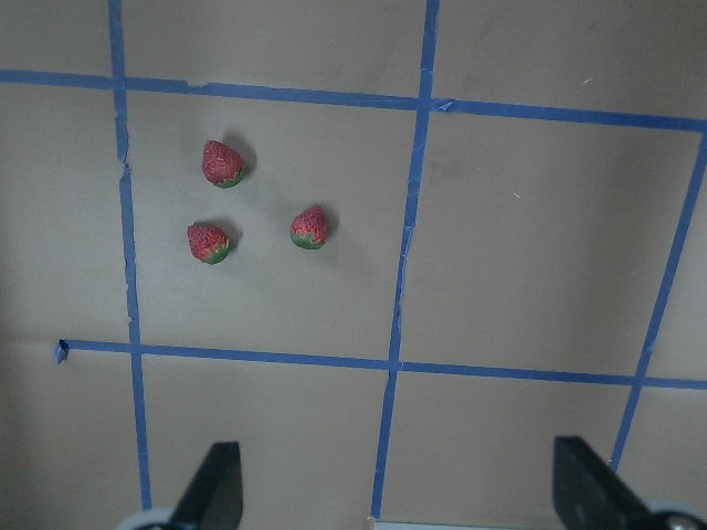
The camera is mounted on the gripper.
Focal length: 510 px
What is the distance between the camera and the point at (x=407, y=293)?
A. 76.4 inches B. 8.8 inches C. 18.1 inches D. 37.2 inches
C.
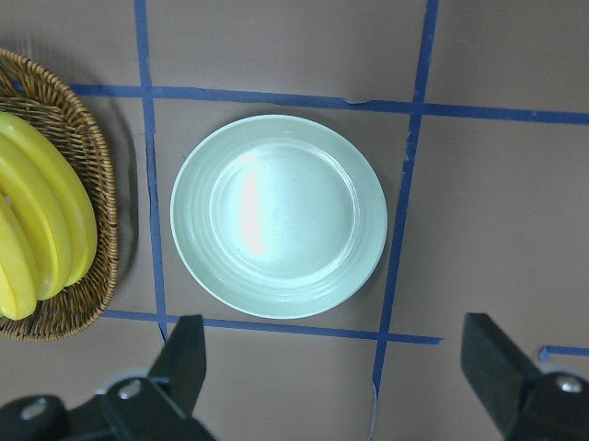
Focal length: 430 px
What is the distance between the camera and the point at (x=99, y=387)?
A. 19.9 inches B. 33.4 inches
A.
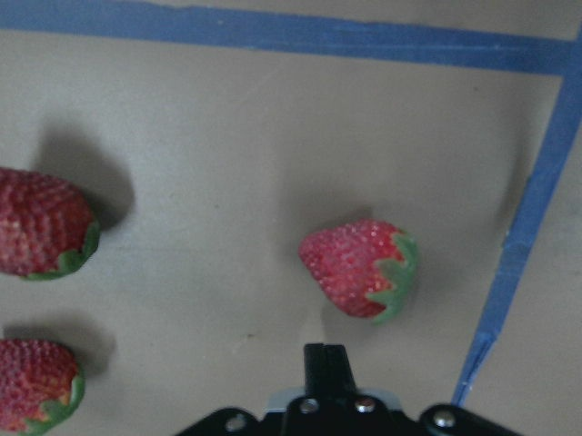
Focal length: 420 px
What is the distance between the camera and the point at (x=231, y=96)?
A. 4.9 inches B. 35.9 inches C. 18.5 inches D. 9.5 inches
A.
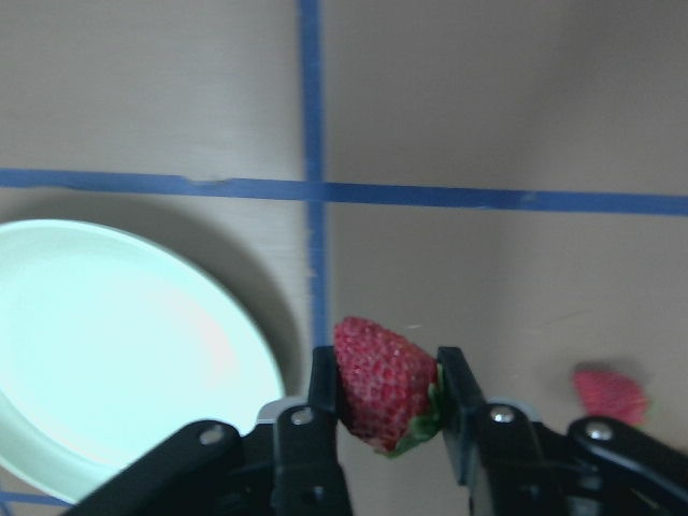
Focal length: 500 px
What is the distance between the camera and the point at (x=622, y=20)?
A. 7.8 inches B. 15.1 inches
A.
